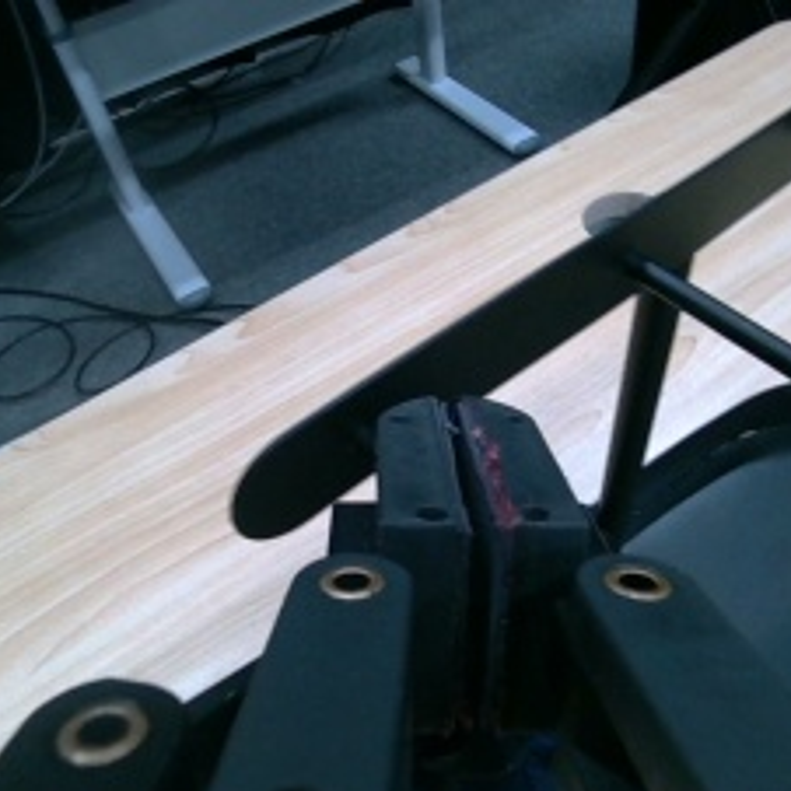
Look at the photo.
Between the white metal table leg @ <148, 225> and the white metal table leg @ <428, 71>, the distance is 27.7 inches.
